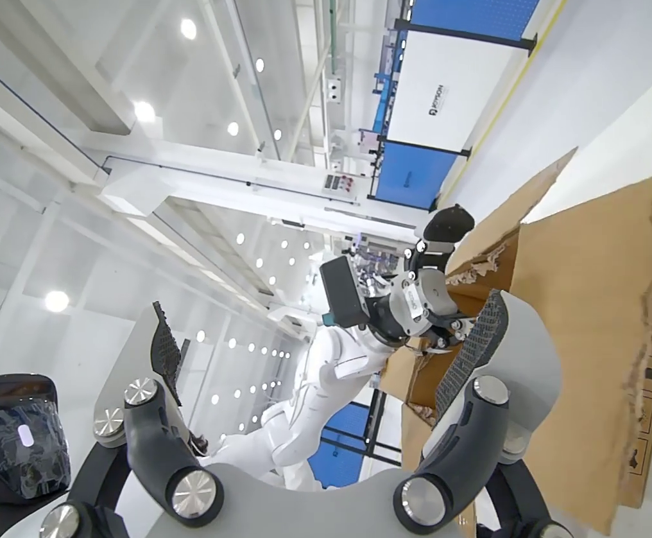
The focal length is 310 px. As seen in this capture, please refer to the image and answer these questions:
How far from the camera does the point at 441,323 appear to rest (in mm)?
304

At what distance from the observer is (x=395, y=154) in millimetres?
4186

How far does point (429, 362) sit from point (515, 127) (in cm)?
269.2

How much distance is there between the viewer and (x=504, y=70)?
2.816 m

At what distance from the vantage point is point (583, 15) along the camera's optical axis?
1.652m

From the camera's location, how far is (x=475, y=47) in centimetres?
270.2

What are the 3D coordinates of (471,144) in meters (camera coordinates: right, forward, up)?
(1.779, 3.867, 1.554)

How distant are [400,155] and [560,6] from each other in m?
2.341

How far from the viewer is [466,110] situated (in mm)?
3358

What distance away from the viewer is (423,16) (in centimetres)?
259.2

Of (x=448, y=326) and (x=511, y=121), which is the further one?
(x=511, y=121)

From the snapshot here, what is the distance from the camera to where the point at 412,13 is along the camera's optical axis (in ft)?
8.522

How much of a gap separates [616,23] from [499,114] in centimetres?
164.1

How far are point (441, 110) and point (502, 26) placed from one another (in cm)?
103.1

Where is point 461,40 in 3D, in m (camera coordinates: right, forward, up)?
(1.174, 2.686, 1.998)

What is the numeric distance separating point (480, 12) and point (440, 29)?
1.116ft

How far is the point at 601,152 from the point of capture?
0.430 meters

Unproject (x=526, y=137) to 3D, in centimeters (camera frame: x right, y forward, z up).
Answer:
(145.5, 224.5, 96.3)

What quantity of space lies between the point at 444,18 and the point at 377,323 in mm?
3208
